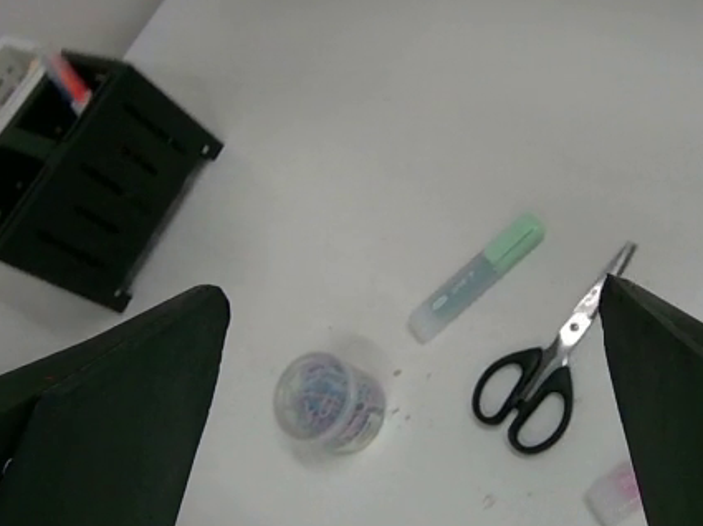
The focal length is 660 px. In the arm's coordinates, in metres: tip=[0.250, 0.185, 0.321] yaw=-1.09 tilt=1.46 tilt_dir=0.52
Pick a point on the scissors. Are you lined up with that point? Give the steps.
Scissors: at (543, 364)
Where the gripper would land if lowered vertically: (608, 498)
Offset right in the image ≈ -0.029 m
Offset up in the image ≈ 0.084 m
Image right, in the arm's axes = (cos(yaw), sin(yaw)) = (cos(-1.09), sin(-1.09)) = (0.462, -0.887)
Image up, in the arm's axes = (-sin(yaw), cos(yaw)) = (0.887, 0.462)
Move = offset right × image right + offset up × image up = -0.029 × (0.462, -0.887) + 0.084 × (0.887, 0.462) = (0.061, 0.065) m
Goal = tip + move = (0.250, 0.185) + (0.061, 0.065) = (0.311, 0.250) m
Length of the move = √(0.061² + 0.065²) = 0.089 m
Lined up (within 0.02 m)? 0.089 ≥ 0.02, so no
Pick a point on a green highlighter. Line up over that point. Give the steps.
Green highlighter: at (521, 239)
Where the gripper would land if lowered vertically: (608, 498)
Offset right in the image ≈ -0.033 m
Offset up in the image ≈ 0.173 m
Image right, in the arm's axes = (cos(yaw), sin(yaw)) = (cos(-1.09), sin(-1.09)) = (0.462, -0.887)
Image up, in the arm's axes = (-sin(yaw), cos(yaw)) = (0.887, 0.462)
Move = offset right × image right + offset up × image up = -0.033 × (0.462, -0.887) + 0.173 × (0.887, 0.462) = (0.138, 0.109) m
Goal = tip + move = (0.250, 0.185) + (0.138, 0.109) = (0.388, 0.294) m
Length of the move = √(0.138² + 0.109²) = 0.176 m
Lined up before moving (within 0.02 m)? 0.176 ≥ 0.02, so no
